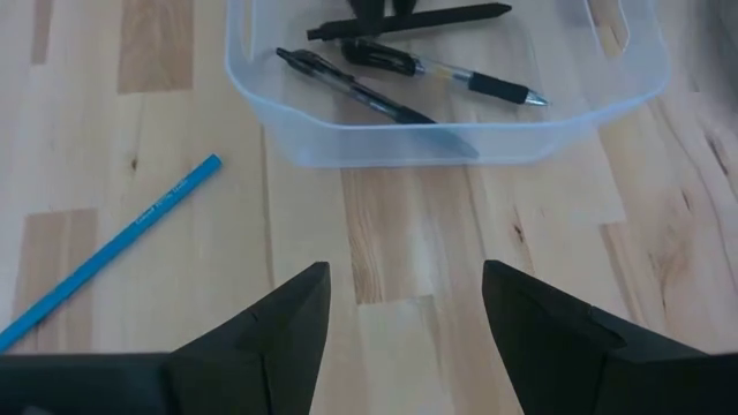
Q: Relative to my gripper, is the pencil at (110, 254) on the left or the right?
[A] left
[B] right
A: A
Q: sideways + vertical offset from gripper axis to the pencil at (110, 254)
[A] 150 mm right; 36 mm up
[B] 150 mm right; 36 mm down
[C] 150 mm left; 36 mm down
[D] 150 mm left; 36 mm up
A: C
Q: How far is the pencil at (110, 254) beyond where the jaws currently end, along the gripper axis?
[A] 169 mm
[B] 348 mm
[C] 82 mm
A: C
